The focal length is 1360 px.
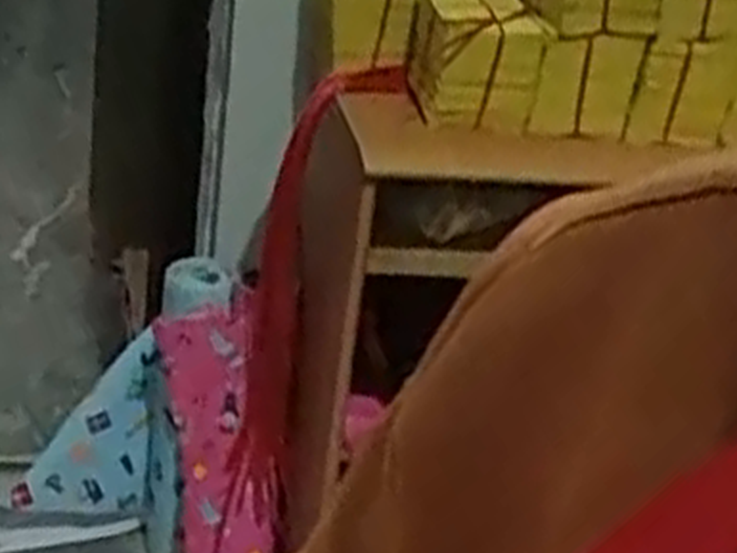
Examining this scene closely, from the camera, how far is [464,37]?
1.690 metres

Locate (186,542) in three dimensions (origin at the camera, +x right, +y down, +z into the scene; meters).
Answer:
(-0.282, 0.411, 2.098)

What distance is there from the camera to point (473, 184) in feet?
5.569

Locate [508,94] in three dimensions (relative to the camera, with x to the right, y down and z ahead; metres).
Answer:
(0.173, -0.227, 1.699)

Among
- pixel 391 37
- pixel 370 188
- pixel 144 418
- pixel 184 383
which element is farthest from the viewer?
pixel 144 418

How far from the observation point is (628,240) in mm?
243

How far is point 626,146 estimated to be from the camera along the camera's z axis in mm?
1745

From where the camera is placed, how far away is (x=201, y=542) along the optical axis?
81.85 inches

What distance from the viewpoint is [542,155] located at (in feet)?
5.615

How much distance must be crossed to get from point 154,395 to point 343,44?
0.679 m

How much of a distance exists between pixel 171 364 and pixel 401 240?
0.474 metres

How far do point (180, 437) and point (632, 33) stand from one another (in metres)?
0.893

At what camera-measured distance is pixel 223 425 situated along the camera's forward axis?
201.1 cm

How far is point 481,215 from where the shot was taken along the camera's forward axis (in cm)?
173.7

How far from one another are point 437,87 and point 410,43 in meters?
0.109

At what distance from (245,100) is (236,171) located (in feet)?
0.364

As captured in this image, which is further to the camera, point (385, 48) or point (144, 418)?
point (144, 418)

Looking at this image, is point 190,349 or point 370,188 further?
point 190,349

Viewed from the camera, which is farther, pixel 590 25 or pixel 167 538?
pixel 167 538

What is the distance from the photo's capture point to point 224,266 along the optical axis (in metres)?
2.006

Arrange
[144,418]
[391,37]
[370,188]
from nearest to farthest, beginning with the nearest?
[370,188] < [391,37] < [144,418]

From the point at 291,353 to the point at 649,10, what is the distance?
0.704 metres

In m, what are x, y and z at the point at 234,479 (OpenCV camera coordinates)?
(-0.202, 0.305, 2.042)
